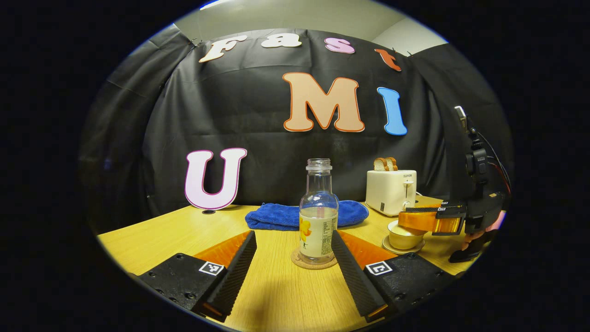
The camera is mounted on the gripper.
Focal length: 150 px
Determine whether the point at (405, 239) is positioned at a distance of less than 400 mm from the camera. Return a boolean. -> true
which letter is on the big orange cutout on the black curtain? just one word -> m
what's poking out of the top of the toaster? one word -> bread
Of the point at (344, 114) and the round cork coaster at (299, 261), which lies nearer to the camera? -> the round cork coaster at (299, 261)
which one closer to camera, the point at (385, 151) or the point at (235, 192)? -> the point at (235, 192)
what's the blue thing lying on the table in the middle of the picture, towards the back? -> it's a folded or rolled-up blue towel.
